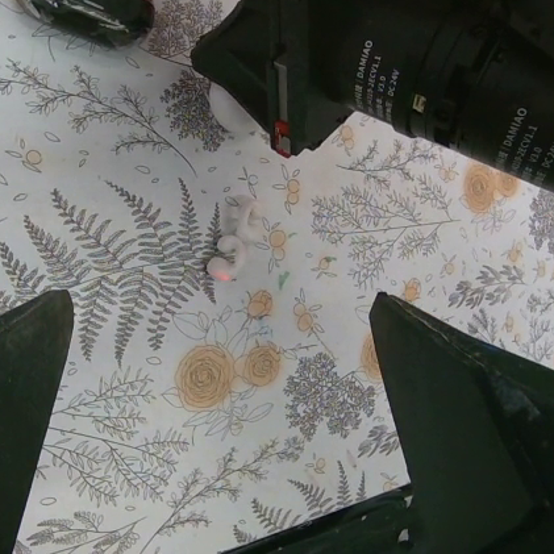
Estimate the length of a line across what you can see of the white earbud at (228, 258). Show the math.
True size ~ 2.7 cm
Edges: (218, 279), (238, 238)
Size in pixels = sqrt((238 - 218)**2 + (279 - 238)**2) = 46 px
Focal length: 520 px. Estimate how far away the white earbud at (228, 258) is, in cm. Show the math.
Distance from the camera = focal length * true size / size in pixels = 520 * 2.7 / 46 = 30.5 cm
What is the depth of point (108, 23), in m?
0.26
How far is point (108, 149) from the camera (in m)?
0.28
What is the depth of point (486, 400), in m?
0.09
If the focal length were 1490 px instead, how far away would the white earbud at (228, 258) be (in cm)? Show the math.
Distance from the camera = focal length * true size / size in pixels = 1490 * 2.7 / 46 = 87.5 cm
